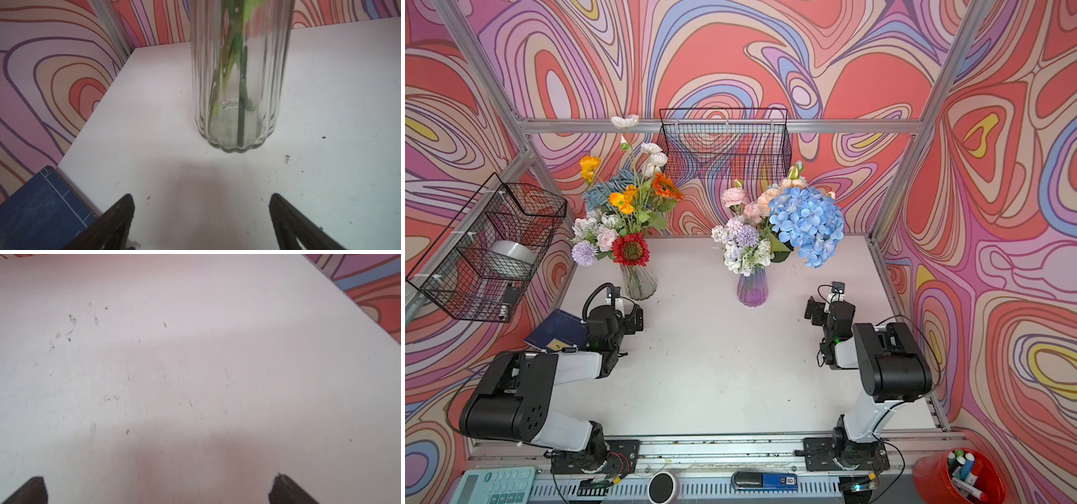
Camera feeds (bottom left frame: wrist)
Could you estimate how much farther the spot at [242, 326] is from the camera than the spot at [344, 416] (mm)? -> 47 millimetres
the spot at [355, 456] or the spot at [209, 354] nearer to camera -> the spot at [355, 456]
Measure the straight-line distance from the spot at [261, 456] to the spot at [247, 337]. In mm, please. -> 107 millimetres
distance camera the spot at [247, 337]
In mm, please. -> 233 millimetres
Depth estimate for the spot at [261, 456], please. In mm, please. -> 169 millimetres
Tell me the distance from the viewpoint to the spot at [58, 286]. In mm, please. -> 260 millimetres
